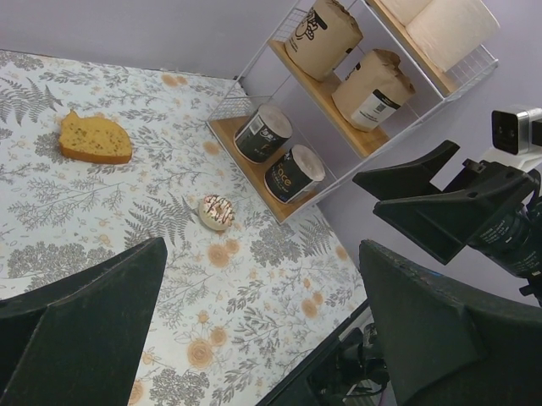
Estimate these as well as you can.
Depth of pixel 287,311 from the viewer? Give it in m. Reply in plain English.
=> 0.631 m from the camera.
Pixel 262,161 — depth? Give it in m. Reply in plain English.
=> 0.801 m from the camera.
dist pixel 262,161 to pixel 287,311? Give it in m. Reply in plain English.
=> Approximately 0.354 m.
If I'm looking through this camera, how far away is pixel 383,282? Give it in m. Reply in plain English.
=> I'd say 0.121 m.
Is pixel 61,367 more than 0.13 m from where the picture was taken?
=> no
Quick one: how much further out is pixel 399,94 than pixel 129,364? Give it in m. Reply in plain English.
=> Pixel 399,94 is farther by 0.465 m.
Work out how far pixel 220,212 is from the camera's viewpoint. Give it in m. Reply in plain English.
=> Around 0.628 m.
What is the distance between pixel 399,94 and pixel 61,367, measured point to point? Give it in m. Reply in plain English.
=> 0.621 m
